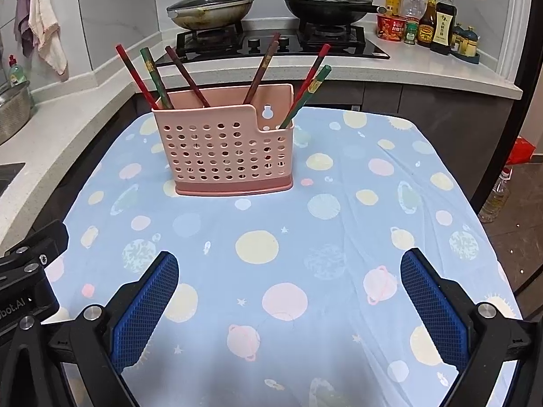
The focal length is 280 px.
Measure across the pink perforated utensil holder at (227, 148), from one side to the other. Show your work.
Real size ≈ 15.8 cm
Opposite edges: (222, 87), (227, 195)
Apparent size = √((227 - 222)² + (195 - 87)²) = 108 px
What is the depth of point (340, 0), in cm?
72.7
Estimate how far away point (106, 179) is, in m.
0.42
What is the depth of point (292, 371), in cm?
21.9
